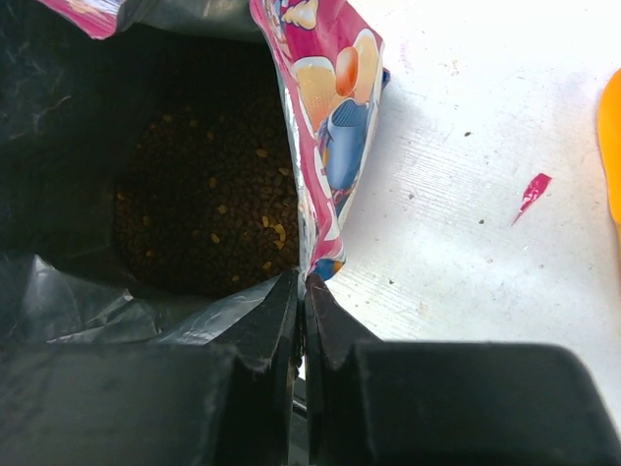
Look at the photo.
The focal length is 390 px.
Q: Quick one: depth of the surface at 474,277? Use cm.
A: 36.5 centimetres
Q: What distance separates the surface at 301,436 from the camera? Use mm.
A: 419 millimetres
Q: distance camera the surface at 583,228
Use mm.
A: 337 millimetres
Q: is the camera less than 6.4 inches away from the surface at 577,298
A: no
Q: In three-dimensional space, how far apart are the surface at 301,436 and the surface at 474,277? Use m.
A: 0.249 metres
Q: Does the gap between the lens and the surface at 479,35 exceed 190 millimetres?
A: yes
